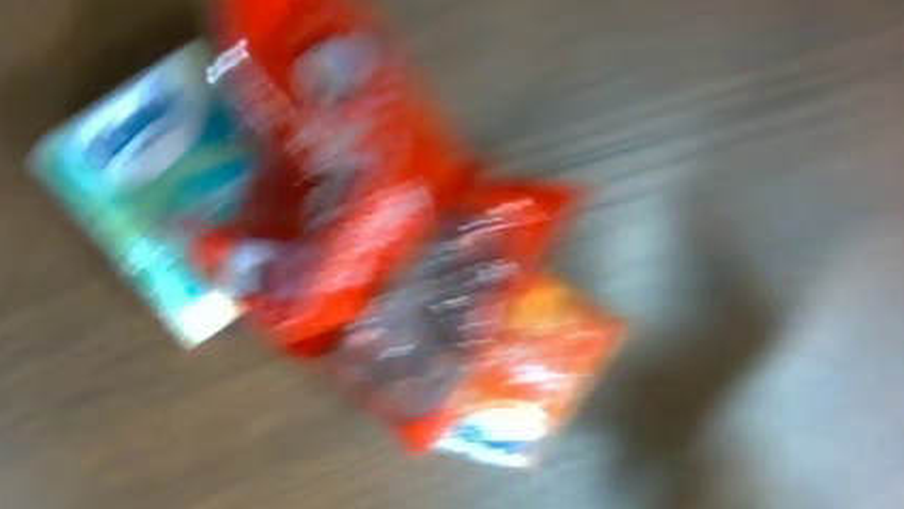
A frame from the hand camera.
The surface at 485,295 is 0.033 meters above the table.
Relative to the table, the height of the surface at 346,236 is 0.075 meters.
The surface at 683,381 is 0.000 meters above the table.
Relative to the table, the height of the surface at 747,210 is 0.000 meters.
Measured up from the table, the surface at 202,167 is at 0.030 meters.
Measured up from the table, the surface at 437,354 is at 0.035 meters.
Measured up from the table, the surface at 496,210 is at 0.036 meters.
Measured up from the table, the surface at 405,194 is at 0.075 meters.
